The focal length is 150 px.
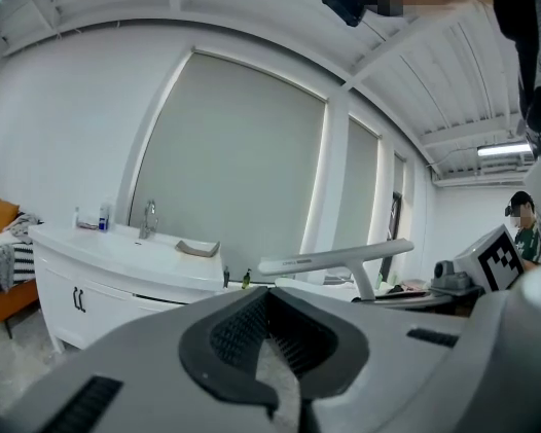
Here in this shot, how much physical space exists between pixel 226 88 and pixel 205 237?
1.163 m

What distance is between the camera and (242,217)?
112.8cm

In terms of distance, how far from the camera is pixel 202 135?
98.6cm

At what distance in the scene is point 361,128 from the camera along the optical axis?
131.8 cm

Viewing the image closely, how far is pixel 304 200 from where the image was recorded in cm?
125.4

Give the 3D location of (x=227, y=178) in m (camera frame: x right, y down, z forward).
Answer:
(-0.306, -0.274, 1.072)

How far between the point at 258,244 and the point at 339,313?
3.716 ft

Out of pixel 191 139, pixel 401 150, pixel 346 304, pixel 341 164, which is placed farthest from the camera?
pixel 401 150

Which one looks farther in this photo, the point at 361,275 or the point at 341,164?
the point at 341,164

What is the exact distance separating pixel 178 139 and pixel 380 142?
6.303ft

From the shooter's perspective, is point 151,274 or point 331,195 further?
point 331,195

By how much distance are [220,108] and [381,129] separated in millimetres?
1553

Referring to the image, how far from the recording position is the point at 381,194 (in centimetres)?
136.3

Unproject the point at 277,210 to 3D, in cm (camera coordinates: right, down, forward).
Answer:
(5.2, -4.8, 119.6)

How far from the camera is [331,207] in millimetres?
1126

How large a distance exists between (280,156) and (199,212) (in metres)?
0.739

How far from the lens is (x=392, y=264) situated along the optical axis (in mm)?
1588

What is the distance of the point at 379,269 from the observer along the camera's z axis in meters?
1.322

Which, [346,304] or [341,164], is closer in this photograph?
[346,304]

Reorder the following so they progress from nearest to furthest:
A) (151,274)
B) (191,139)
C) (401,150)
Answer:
(151,274) → (191,139) → (401,150)

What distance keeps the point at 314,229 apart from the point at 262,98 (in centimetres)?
113.6

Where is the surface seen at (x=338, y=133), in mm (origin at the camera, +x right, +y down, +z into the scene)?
(560, -680, 1116)

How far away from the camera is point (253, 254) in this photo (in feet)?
3.855
